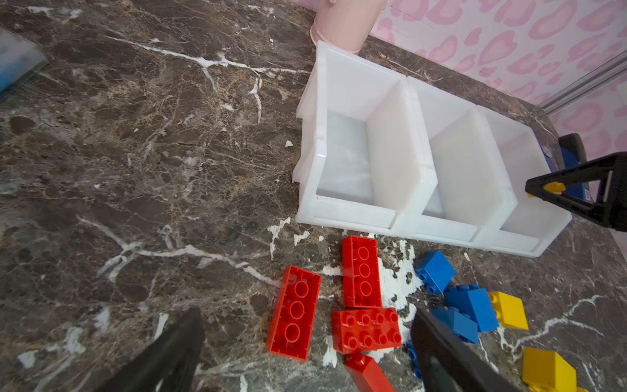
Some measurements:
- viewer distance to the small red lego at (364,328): 8.2 in
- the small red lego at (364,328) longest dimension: 2.7 in
